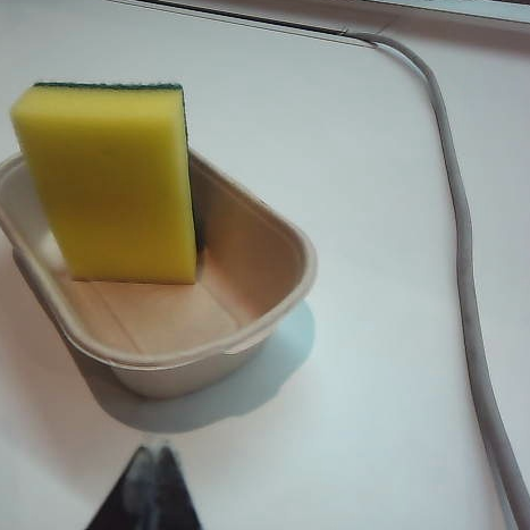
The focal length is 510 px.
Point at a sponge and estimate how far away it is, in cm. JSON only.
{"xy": [103, 146], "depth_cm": 22.0}
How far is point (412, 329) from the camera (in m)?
0.252
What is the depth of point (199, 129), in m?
0.418
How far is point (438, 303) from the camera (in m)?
0.264
